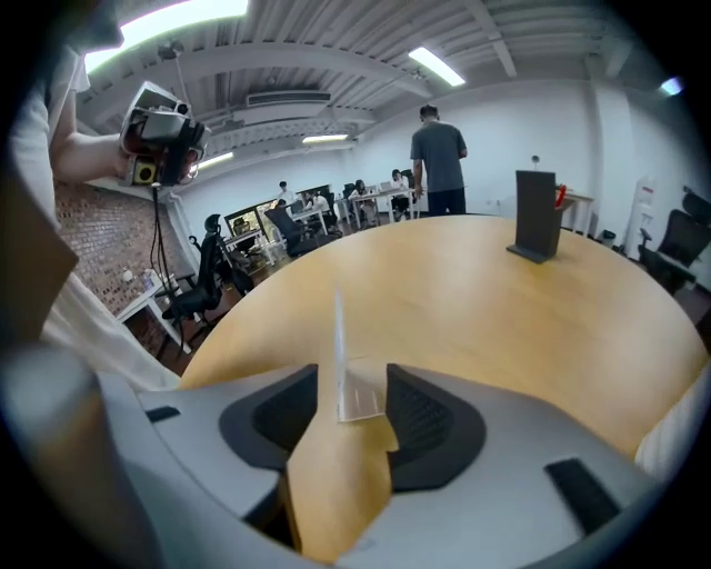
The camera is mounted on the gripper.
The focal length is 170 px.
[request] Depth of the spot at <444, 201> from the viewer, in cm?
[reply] Around 145.8 centimetres.
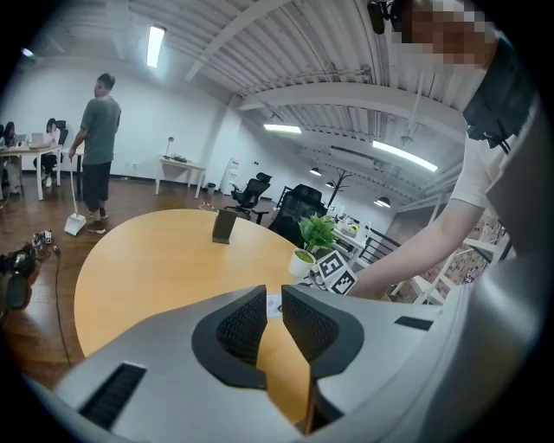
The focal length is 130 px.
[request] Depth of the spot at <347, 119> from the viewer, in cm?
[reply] Around 242.5 centimetres.
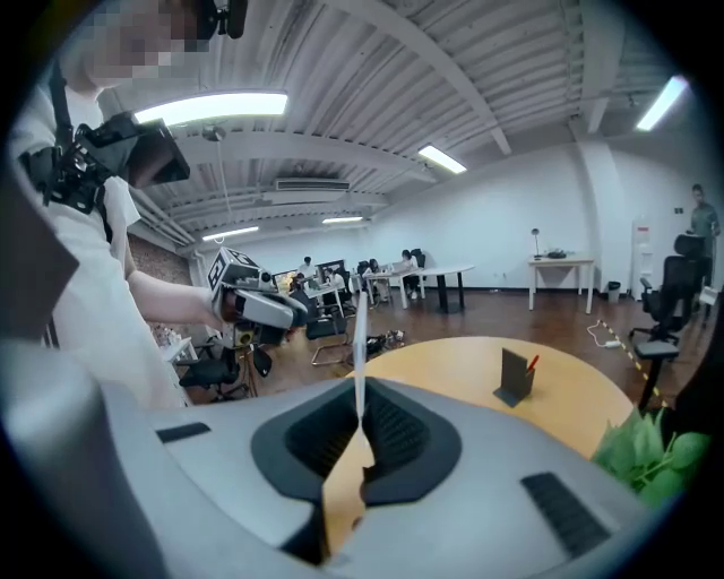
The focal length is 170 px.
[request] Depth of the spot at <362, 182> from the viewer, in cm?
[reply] Around 381.4 centimetres.
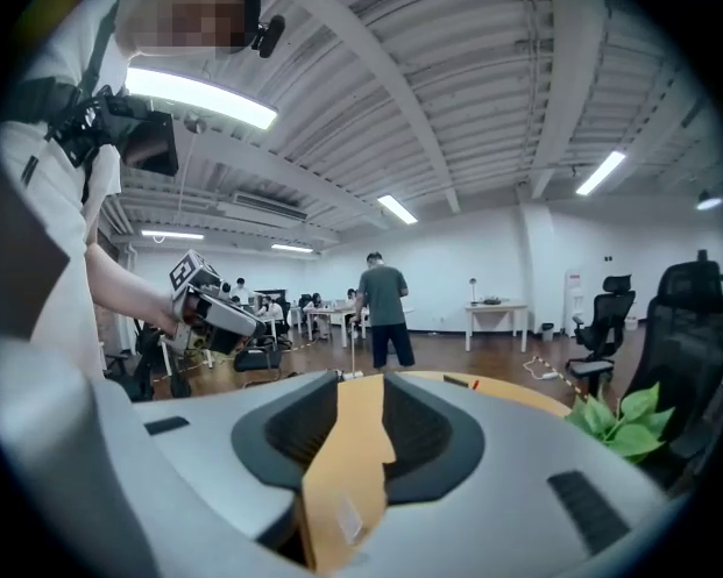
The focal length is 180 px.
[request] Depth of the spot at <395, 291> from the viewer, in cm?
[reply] Around 188.5 centimetres.
